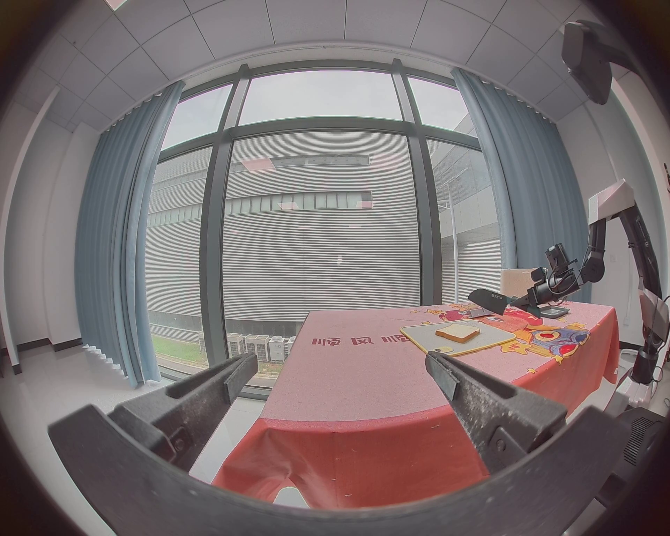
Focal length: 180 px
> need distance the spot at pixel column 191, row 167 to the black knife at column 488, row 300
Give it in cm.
Approx. 204.0 cm
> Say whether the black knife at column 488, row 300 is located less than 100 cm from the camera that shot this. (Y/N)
Y
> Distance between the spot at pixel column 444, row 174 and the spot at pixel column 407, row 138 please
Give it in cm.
Approx. 41.1 cm
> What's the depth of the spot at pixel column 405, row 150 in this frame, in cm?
Approx. 121.8 cm
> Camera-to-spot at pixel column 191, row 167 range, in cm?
Approx. 114.3 cm
